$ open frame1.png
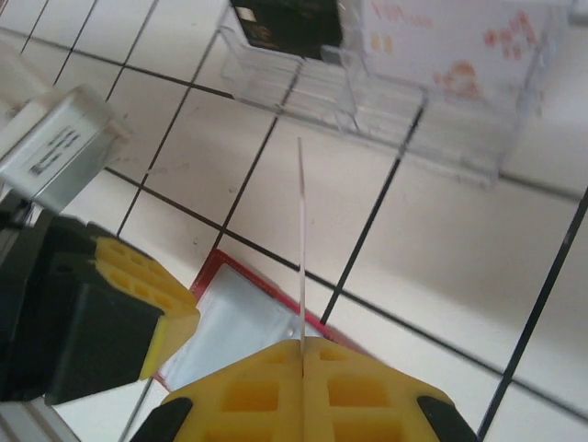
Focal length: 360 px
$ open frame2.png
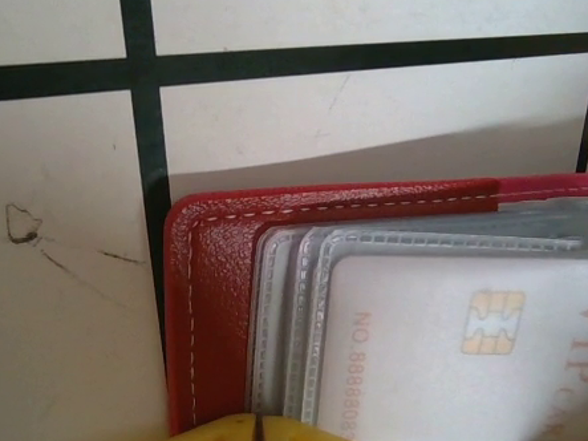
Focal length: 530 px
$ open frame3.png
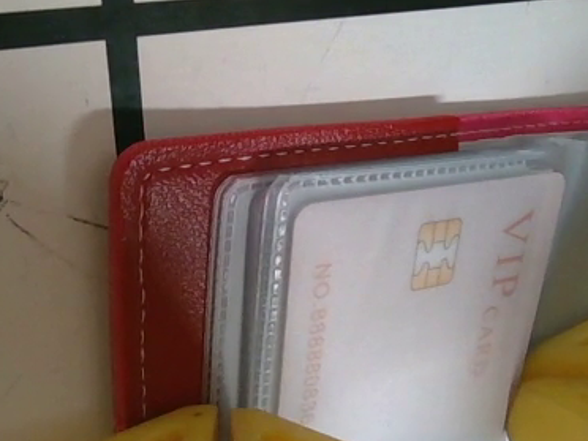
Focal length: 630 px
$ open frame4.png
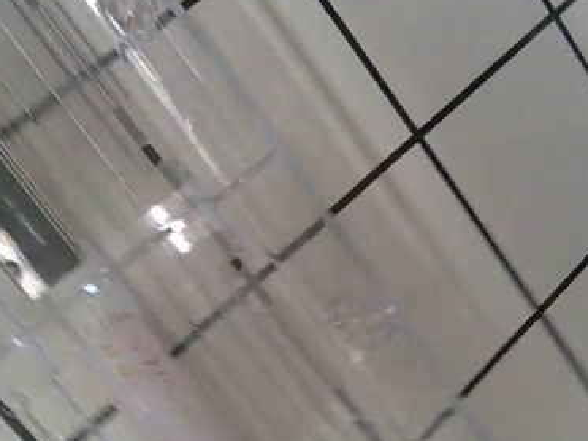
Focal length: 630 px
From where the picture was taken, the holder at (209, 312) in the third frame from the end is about 80 mm away.
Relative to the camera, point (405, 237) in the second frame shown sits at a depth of 85 mm.
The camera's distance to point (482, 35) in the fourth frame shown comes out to 307 mm.
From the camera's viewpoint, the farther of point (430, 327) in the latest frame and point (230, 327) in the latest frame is point (430, 327) in the latest frame.
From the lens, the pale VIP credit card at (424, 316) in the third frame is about 103 mm away.
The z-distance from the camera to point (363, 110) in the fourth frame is 276 mm.
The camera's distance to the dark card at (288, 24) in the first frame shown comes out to 230 mm.
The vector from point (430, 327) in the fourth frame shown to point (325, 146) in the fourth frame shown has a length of 89 mm.
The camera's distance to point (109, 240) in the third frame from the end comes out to 72 mm.
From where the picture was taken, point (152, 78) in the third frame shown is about 77 mm away.
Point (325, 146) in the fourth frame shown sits 266 mm from the camera.
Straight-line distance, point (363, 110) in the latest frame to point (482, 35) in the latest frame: 74 mm.
